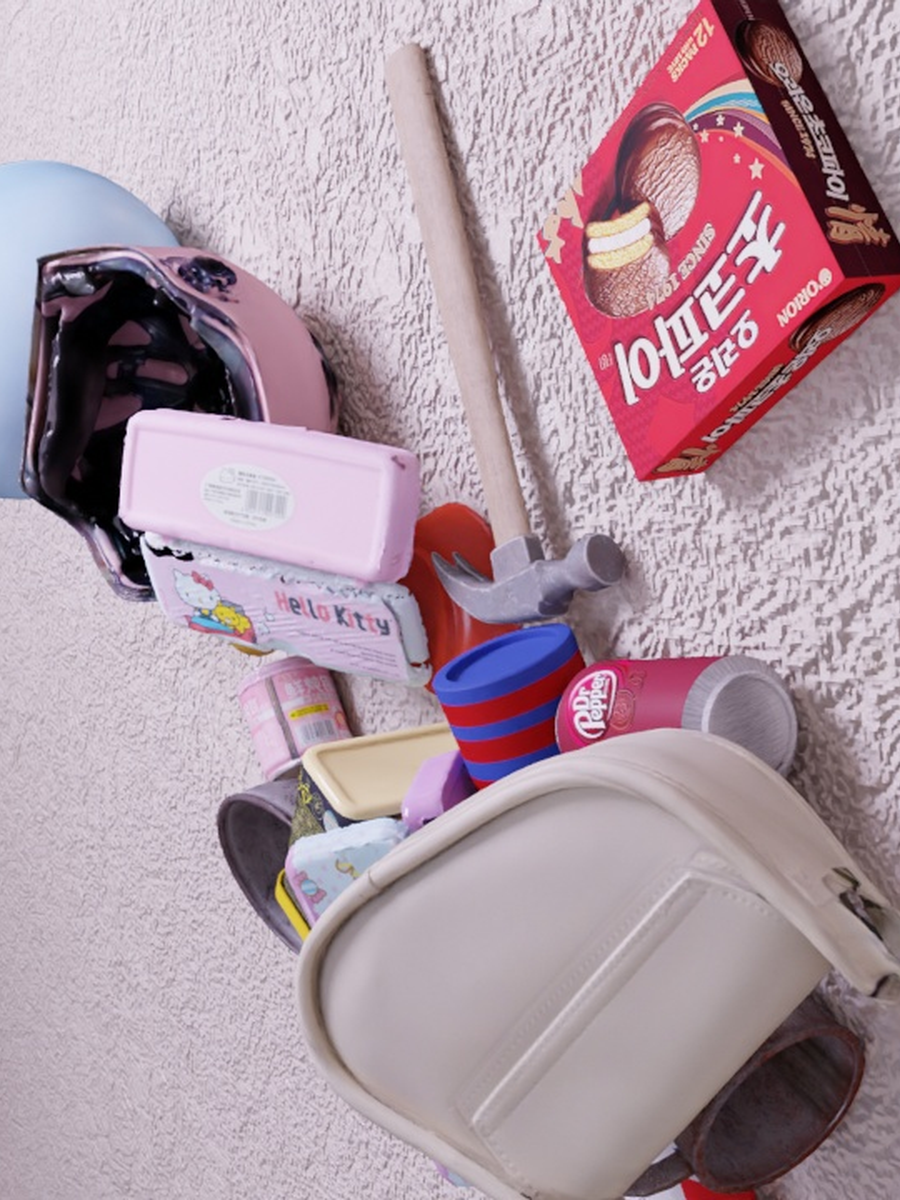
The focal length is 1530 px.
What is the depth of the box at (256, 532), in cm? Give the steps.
Edge pixels: (118, 506), (409, 569)
Real span ≈ 17.2 cm
Span in the image = sqrt((409 - 118)^2 + (569 - 506)^2) = 298 px
Distance = focal length * real span / span in the image = 1530 * 17.2 / 298 = 88.3 cm
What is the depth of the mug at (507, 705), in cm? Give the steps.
Edge pixels: (447, 722), (584, 663)
Real span ≈ 7.7 cm
Span in the image = sqrt((584 - 447)^2 + (722 - 663)^2) = 149 px
Distance = focal length * real span / span in the image = 1530 * 7.7 / 149 = 79.1 cm
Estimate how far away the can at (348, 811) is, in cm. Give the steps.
Edge pixels: (446, 725), (273, 899)
Real span ≈ 14.0 cm
Span in the image = sqrt((446 - 273)^2 + (899 - 725)^2) = 245 px
Distance = focal length * real span / span in the image = 1530 * 14.0 / 245 = 87.4 cm
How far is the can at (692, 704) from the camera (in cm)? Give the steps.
Edge pixels: (559, 702), (799, 726)
Real span ≈ 10.9 cm
Span in the image = sqrt((799 - 559)^2 + (726 - 702)^2) = 241 px
Distance = focal length * real span / span in the image = 1530 * 10.9 / 241 = 69.2 cm
